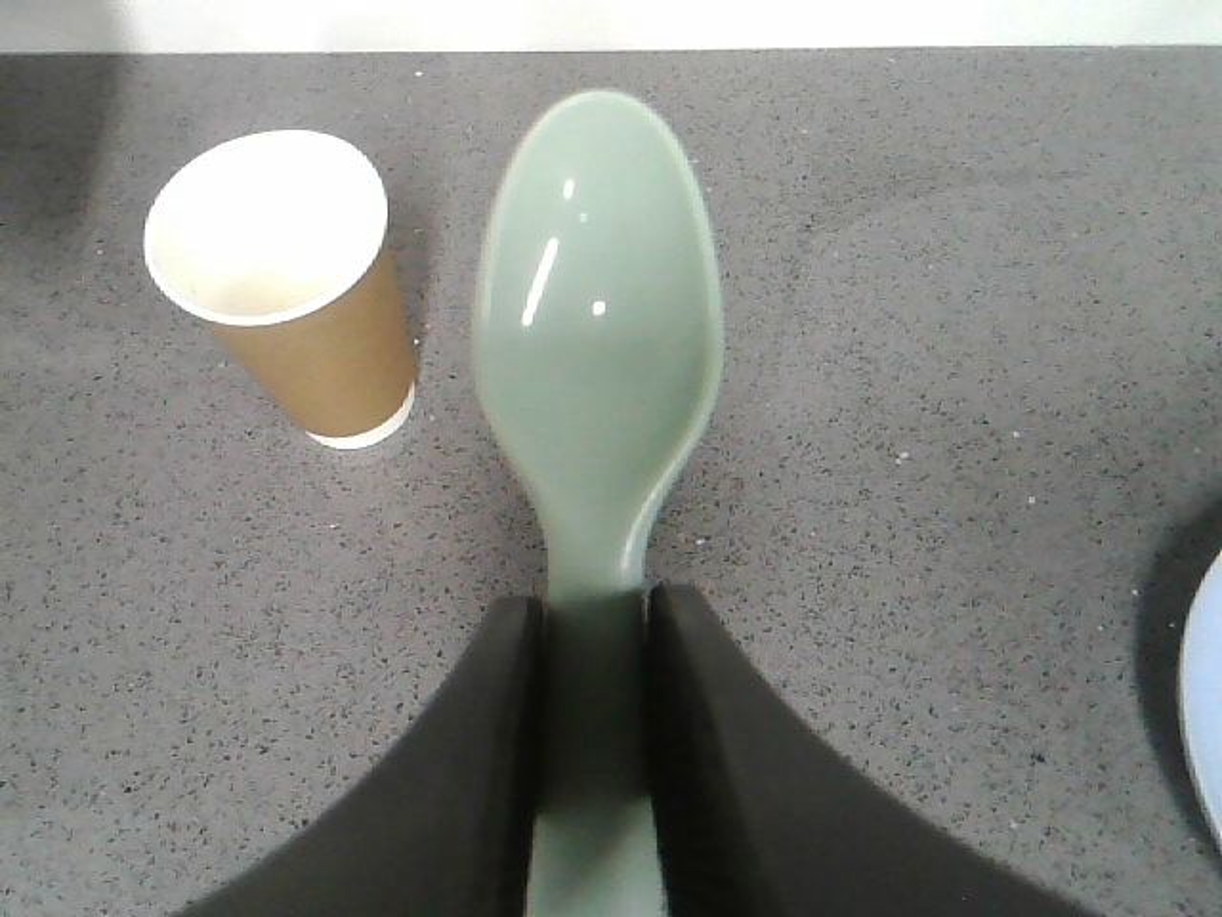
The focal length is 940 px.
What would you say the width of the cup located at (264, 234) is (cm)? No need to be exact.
8
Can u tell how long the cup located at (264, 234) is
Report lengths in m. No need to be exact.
0.13
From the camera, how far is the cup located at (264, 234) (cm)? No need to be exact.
39
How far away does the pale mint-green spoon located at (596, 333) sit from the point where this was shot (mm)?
157
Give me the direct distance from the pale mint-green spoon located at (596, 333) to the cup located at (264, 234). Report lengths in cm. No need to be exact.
28
